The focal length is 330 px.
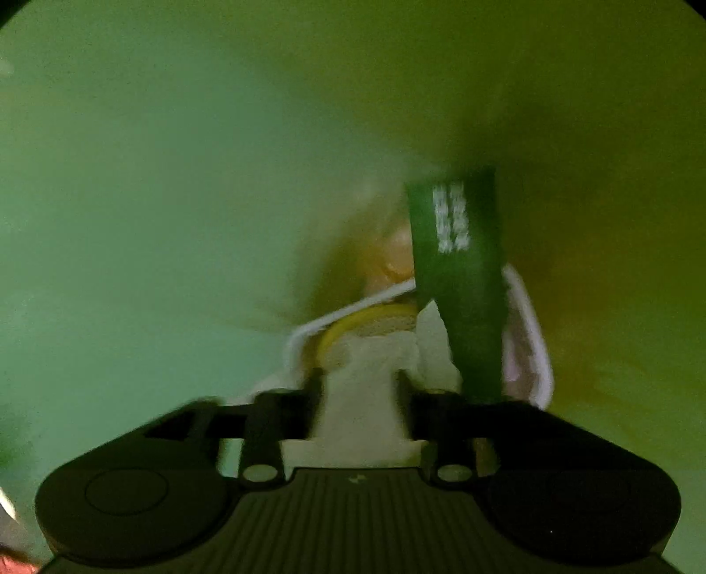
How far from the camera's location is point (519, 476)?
0.168 ft

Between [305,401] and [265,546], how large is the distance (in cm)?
6.1

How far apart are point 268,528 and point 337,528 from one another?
11mm

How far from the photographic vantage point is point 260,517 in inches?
1.74

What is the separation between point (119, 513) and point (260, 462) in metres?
0.03

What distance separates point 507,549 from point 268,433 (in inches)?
2.32

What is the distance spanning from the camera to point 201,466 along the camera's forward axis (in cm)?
5.4

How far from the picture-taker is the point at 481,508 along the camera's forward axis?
0.150 ft

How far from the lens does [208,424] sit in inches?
2.88

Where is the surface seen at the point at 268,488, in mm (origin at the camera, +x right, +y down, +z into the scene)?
(-17, 36, 53)

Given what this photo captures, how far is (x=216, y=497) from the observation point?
0.05 metres

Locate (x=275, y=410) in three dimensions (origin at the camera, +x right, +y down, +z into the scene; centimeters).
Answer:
(-2.3, 3.1, 8.5)

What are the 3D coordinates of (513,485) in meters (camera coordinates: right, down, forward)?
(0.029, 0.035, 0.049)

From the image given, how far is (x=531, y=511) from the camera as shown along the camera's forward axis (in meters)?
0.04

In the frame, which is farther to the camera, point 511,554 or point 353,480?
point 353,480

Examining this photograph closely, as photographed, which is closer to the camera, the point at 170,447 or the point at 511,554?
the point at 511,554

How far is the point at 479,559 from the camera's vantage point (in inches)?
1.36

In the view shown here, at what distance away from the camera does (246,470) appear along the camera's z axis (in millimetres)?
58

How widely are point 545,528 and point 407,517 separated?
2.4 centimetres
